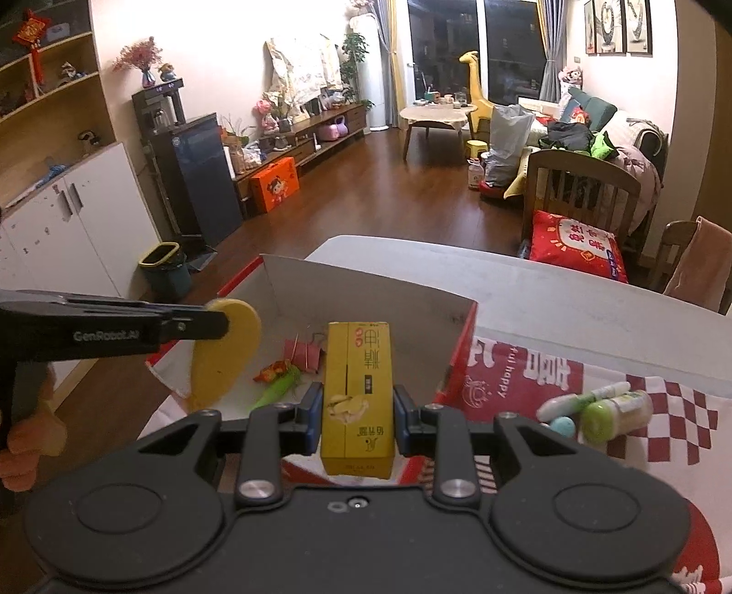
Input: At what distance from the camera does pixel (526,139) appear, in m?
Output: ~1.927 m
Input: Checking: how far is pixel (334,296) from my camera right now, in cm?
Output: ~41.3 cm
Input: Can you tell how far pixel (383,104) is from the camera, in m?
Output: ~4.076 m
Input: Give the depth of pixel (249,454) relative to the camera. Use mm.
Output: ~69 mm
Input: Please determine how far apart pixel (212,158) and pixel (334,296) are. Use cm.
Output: ~209.6 cm
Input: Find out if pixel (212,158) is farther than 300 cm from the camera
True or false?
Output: False
